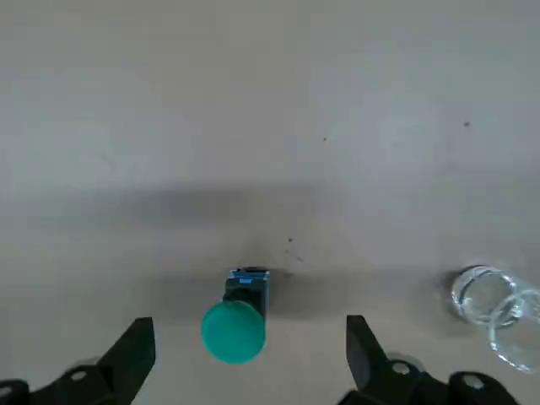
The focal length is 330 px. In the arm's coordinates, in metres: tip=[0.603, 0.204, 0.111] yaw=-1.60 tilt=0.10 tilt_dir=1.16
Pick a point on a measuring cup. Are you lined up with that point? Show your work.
Measuring cup: pixel (499, 305)
Where the gripper would land: (273, 262)
Offset right in the picture ≈ 0.172 m
Offset up in the picture ≈ -0.032 m
Picture right, in the arm's axes = (cos(yaw), sin(yaw)) = (cos(-1.60), sin(-1.60)) = (-0.029, -1.000)
Picture up, in the arm's axes = (-sin(yaw), cos(yaw)) = (1.000, -0.029)
Move = offset right × picture right + offset up × picture up = 0.172 × (-0.029, -1.000) + (-0.032) × (1.000, -0.029) = (-0.037, -0.171) m
New position = tip + move = (0.603, 0.204) + (-0.037, -0.171) = (0.566, 0.033) m
Distance to move = √((-0.037)² + (-0.171)²) = 0.175 m
Lined up (within 0.02 m)? 0.175 ≥ 0.02, so no
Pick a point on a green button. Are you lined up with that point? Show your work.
Green button: pixel (234, 332)
Where the gripper would land: (273, 262)
Offset right in the picture ≈ -0.015 m
Offset up in the picture ≈ -0.020 m
Picture right, in the arm's axes = (cos(yaw), sin(yaw)) = (cos(-1.60), sin(-1.60)) = (-0.029, -1.000)
Picture up, in the arm's axes = (-sin(yaw), cos(yaw)) = (1.000, -0.029)
Move = offset right × picture right + offset up × picture up = -0.015 × (-0.029, -1.000) + (-0.020) × (1.000, -0.029) = (-0.020, 0.016) m
New position = tip + move = (0.603, 0.204) + (-0.020, 0.016) = (0.583, 0.220) m
Distance to move = √((-0.020)² + 0.016²) = 0.026 m
Lined up (within 0.02 m)? 0.026 ≥ 0.02, so no
